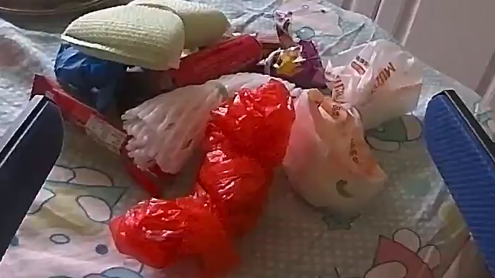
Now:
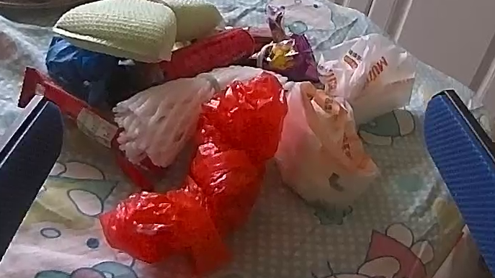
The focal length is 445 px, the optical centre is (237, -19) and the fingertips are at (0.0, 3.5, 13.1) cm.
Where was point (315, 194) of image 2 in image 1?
[322, 199]
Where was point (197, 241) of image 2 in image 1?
[206, 247]
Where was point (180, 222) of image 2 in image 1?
[189, 228]
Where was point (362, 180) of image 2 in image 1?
[370, 186]
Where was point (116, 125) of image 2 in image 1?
[125, 132]
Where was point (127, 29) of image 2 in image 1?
[135, 37]
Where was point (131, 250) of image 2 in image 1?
[140, 256]
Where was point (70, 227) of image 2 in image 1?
[80, 233]
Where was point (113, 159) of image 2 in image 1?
[122, 166]
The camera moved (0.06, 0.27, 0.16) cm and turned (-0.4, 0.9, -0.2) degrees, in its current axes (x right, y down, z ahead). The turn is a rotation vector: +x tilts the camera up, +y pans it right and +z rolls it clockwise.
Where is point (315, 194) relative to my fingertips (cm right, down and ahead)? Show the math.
Same point in image 1: (322, 199)
Lens distortion: too large to triangulate
Depth ≈ 25.0 cm
Right of the camera ≈ 4.8 cm
Down from the camera ≈ 13.2 cm
Offset = (right, down, depth) − fingertips = (4.8, 13.2, 25.0) − (0.0, 3.5, 13.1) = (4.8, 9.7, 11.9) cm
Is that point where the fingertips would close? no
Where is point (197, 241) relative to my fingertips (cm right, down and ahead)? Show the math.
Same point in image 1: (206, 247)
Lens distortion: too large to triangulate
Depth ≈ 17.9 cm
Right of the camera ≈ -1.9 cm
Down from the camera ≈ 12.0 cm
Offset = (right, down, depth) − fingertips = (-1.9, 12.0, 17.9) − (0.0, 3.5, 13.1) = (-1.9, 8.5, 4.8) cm
Is that point where the fingertips would close? no
